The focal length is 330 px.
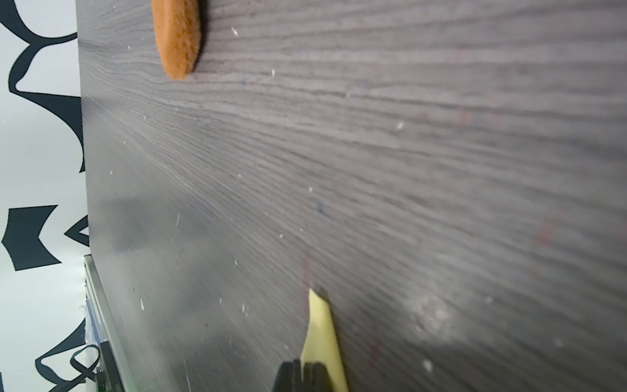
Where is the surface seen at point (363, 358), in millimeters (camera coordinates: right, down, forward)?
(13, 38, 84)

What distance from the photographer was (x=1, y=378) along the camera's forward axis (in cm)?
55.8

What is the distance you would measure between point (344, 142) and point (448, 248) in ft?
0.11

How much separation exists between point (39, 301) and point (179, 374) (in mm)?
529

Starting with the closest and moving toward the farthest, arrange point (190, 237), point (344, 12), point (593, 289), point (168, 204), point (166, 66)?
point (593, 289), point (344, 12), point (166, 66), point (190, 237), point (168, 204)

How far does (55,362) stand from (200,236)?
662mm

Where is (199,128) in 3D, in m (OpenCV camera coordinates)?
(-0.054, -0.029, 0.153)

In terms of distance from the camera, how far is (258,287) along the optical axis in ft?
0.40

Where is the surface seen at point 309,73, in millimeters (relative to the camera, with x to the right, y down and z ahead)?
(-1, -32, 90)

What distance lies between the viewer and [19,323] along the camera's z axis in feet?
1.82

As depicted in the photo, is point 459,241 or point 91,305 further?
point 91,305

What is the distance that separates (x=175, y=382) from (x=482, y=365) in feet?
0.69

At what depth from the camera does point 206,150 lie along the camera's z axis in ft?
0.49

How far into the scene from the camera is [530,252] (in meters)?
0.05

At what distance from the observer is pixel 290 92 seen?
0.319ft

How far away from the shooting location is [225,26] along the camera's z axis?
0.411 feet

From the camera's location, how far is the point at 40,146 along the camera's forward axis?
0.51 m

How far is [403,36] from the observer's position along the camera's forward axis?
0.07 metres

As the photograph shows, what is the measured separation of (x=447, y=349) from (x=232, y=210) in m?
0.09

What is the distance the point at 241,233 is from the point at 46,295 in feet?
2.07

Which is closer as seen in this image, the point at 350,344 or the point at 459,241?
the point at 459,241

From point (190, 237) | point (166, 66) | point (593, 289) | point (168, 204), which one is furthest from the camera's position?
point (168, 204)

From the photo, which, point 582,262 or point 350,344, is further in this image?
point 350,344
